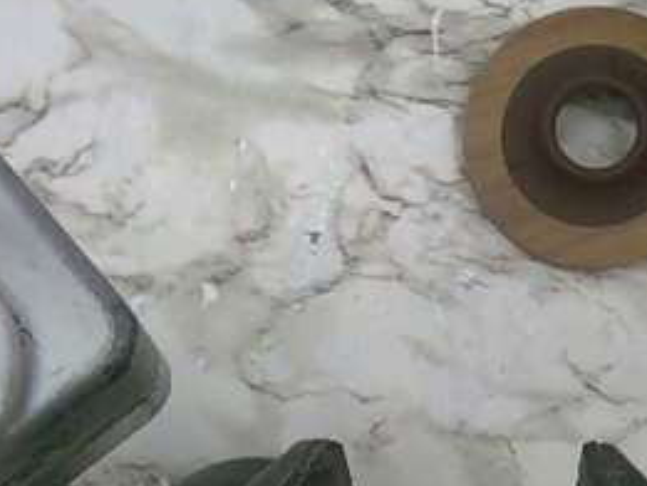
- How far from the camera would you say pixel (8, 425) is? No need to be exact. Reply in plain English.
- Relative to the camera, pixel (8, 425) sits at a depth of 12 centimeters.
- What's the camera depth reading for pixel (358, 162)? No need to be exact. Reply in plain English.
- Pixel (358, 162) lies at roughly 39 centimeters from the camera.
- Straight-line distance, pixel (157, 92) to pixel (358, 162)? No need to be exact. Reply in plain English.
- Between pixel (157, 92) and pixel (358, 162), the distance is 9 centimeters.
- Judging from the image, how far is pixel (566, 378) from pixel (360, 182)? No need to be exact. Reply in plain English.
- Measured point to point, pixel (566, 378) and pixel (360, 182) are 11 centimeters apart.
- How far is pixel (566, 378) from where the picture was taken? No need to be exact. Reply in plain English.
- The estimated depth of pixel (566, 378) from the camera is 37 centimeters.
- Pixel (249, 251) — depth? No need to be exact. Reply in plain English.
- The distance from the camera to pixel (249, 251) is 40 centimeters.
